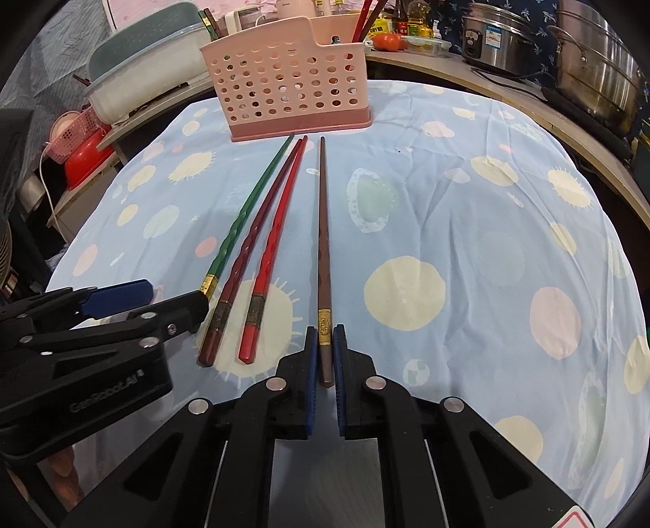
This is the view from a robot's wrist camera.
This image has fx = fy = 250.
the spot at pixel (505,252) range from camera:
13.8 cm.
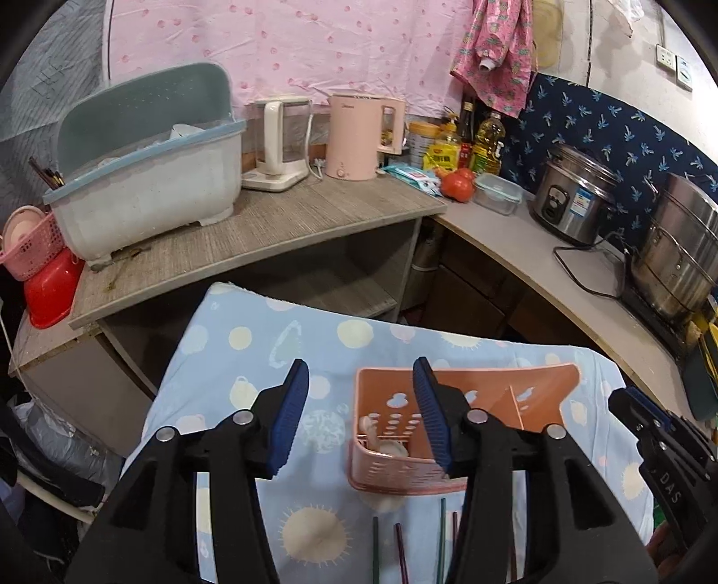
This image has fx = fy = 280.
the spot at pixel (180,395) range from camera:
26.4 cm.
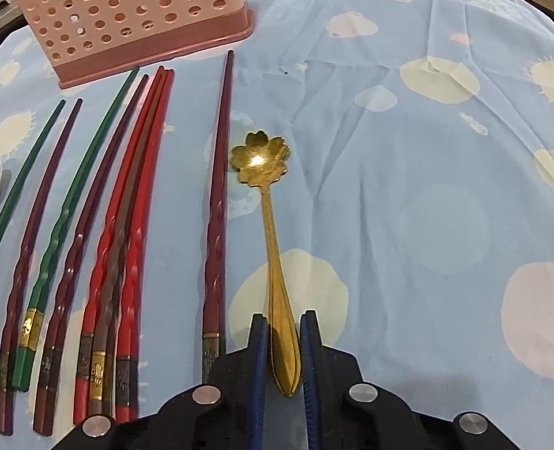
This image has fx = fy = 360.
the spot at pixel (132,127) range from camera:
20.8 cm.
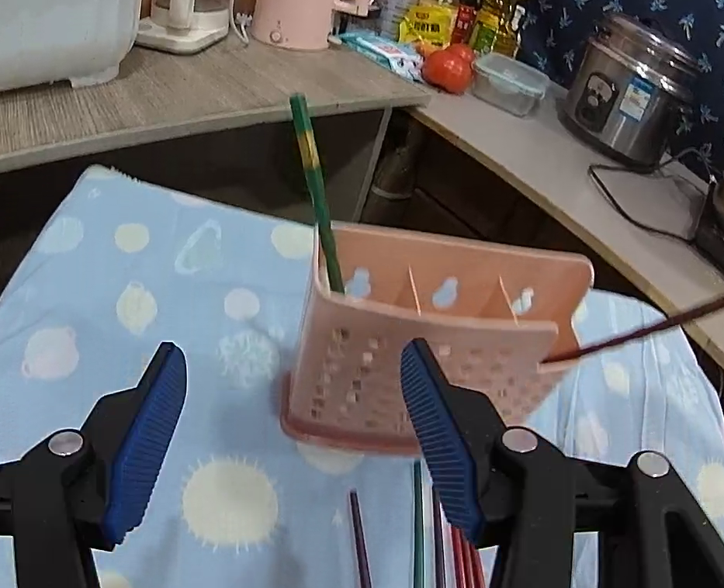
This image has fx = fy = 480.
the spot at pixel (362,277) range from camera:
29.5 cm.
